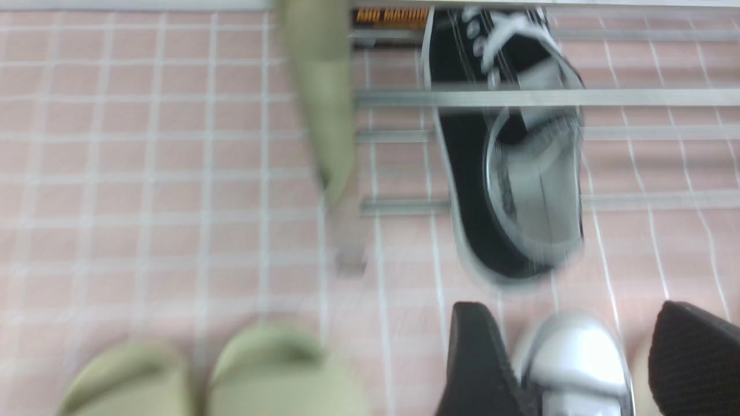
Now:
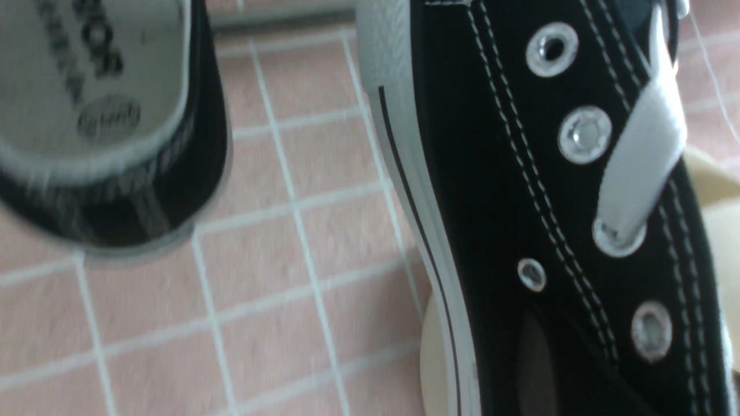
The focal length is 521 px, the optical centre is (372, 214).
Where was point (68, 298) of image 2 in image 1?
[434, 325]
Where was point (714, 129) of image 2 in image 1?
out of view
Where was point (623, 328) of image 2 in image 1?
on the gripper
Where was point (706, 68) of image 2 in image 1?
out of view
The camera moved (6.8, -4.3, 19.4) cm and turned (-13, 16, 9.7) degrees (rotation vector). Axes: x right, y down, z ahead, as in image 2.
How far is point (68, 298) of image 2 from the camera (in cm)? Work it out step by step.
In image 1: (434, 325)
Lens distortion: small
With the camera's turn undone = (434, 325) rotated by (13, -16, -9.7) degrees = (295, 206)
Disparity in x = 295 - 68 = 227 px
Pixels from centre = 295 - 372 = -77 px
Depth = (focal length * move right - pixels from centre * move ahead) / disparity = (521 * 6.8 - (-77) * 19.4) / 227 = (3542.8 - (-1493.8)) / 227 = 5036.6 / 227 = 22.2 cm
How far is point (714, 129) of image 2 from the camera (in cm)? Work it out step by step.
In image 1: out of view, so can't triangulate
Estimated depth: about 34.6 cm
